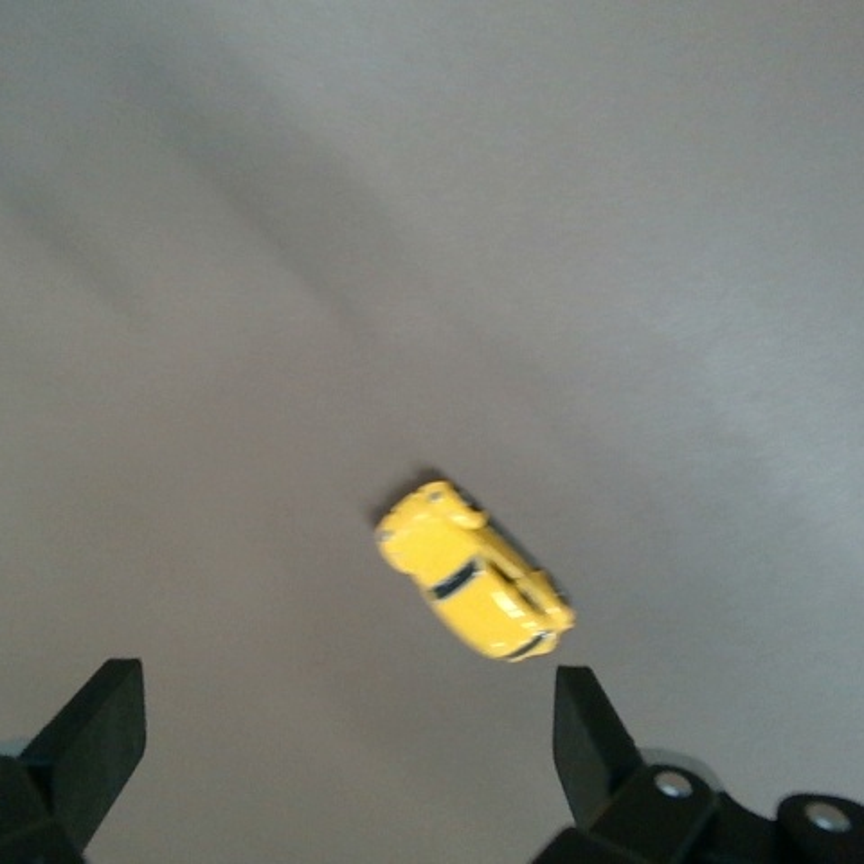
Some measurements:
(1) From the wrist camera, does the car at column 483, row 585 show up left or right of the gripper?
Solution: right
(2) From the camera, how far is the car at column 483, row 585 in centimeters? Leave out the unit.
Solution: 31.6
